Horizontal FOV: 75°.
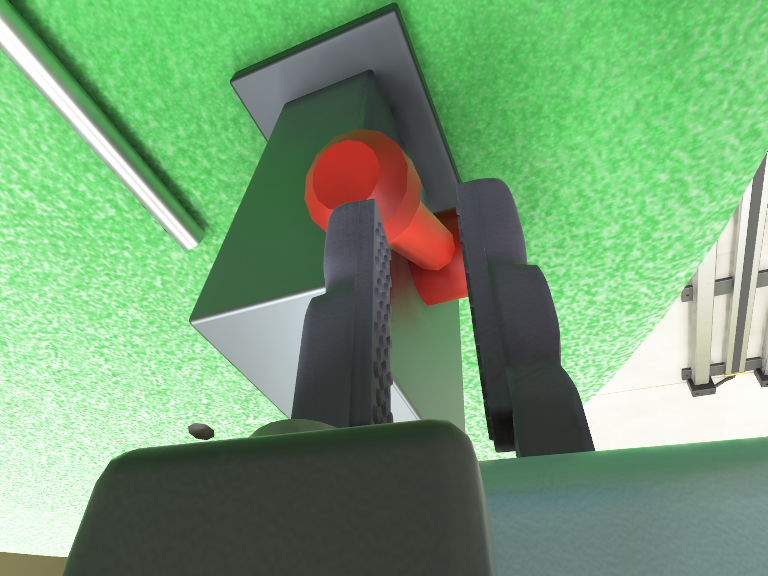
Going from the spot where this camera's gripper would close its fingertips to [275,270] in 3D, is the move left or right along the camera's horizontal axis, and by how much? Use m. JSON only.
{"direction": "left", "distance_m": 0.033}

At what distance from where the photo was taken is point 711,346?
158.3cm

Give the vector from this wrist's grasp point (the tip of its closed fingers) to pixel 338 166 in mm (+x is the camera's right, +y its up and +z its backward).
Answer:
(-13, 17, -17)

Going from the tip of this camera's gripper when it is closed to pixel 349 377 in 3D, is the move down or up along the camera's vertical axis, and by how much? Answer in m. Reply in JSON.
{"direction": "down", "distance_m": 0.030}

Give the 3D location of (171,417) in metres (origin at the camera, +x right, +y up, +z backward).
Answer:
(-0.222, -0.135, -0.520)

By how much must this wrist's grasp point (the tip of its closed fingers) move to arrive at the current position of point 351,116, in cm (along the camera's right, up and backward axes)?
(-1.4, 5.6, -9.1)

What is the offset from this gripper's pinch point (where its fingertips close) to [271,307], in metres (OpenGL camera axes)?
(-0.033, -0.021, -0.027)

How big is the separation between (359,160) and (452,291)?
0.10 meters

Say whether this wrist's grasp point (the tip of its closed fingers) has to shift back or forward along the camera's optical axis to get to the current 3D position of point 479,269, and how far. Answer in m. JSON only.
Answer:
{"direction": "back", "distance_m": 0.026}

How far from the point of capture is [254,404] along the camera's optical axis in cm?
49.0

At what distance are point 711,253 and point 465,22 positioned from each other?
1302 mm

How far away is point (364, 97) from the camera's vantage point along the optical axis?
21.7 cm

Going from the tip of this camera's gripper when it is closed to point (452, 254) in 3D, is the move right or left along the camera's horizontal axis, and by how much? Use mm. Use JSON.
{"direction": "right", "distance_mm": 29}

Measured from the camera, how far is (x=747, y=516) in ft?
0.15

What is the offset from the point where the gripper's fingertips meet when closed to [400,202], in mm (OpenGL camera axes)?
(4, 7, -16)

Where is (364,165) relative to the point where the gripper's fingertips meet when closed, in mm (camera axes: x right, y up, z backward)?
(-6, 17, -14)

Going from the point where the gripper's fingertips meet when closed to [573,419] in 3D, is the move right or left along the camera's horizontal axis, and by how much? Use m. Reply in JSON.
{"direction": "right", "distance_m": 0.026}

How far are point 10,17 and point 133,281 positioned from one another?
18.7 cm

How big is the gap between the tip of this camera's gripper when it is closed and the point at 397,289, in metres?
0.08

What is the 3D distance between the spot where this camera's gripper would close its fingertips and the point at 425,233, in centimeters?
5.9
